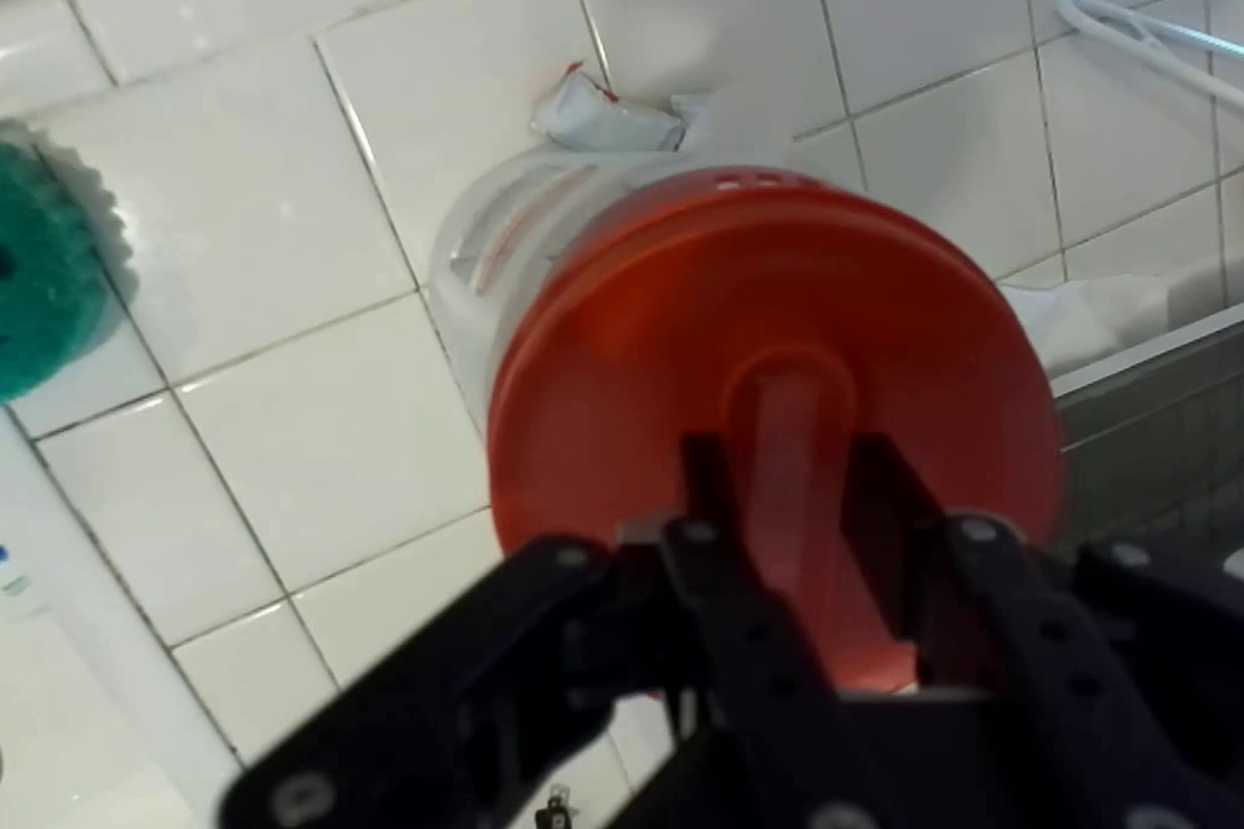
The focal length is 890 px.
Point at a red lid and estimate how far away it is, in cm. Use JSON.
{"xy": [759, 312], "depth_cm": 16.5}
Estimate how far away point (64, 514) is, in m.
0.373
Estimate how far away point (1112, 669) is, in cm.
9.1
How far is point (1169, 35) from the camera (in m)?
0.474
